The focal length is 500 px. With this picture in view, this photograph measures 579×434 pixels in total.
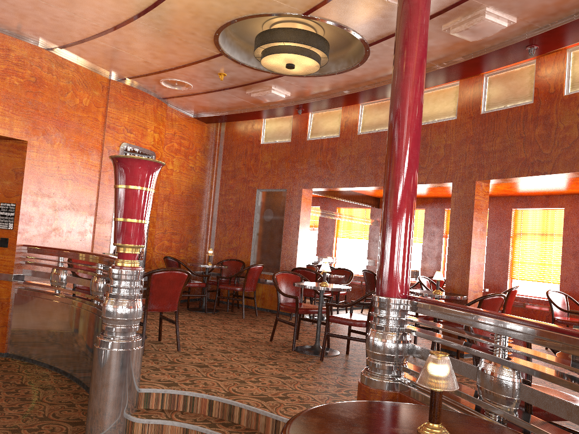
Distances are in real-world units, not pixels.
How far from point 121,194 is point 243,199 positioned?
539 centimetres

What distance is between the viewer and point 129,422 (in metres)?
3.38

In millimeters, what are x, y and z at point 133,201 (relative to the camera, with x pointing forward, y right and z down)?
(3442, -1073, -155)

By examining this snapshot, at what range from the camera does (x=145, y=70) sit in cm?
647

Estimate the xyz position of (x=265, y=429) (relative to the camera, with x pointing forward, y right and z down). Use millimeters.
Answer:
(3294, -158, 1353)

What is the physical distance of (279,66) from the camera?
5.42 m

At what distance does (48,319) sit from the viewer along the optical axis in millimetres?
5379

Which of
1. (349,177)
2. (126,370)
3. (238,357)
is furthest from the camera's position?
(349,177)

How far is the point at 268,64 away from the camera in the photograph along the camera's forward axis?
17.7 ft

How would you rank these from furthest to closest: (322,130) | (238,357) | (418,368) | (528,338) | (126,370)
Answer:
(322,130), (238,357), (126,370), (418,368), (528,338)

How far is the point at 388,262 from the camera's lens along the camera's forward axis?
3.02 m

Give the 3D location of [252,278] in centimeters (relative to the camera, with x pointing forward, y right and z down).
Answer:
(746, -55, 81)

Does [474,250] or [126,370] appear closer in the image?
[126,370]

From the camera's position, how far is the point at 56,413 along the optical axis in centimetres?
404

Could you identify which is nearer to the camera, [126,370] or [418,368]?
[418,368]

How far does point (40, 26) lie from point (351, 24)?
3294 mm

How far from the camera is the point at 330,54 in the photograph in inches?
233

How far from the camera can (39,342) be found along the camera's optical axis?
213 inches

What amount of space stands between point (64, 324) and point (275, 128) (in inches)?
189

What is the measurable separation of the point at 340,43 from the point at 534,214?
459 centimetres

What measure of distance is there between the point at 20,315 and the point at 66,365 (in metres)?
0.98

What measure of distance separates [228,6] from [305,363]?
339 centimetres

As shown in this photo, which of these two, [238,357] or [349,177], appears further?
[349,177]
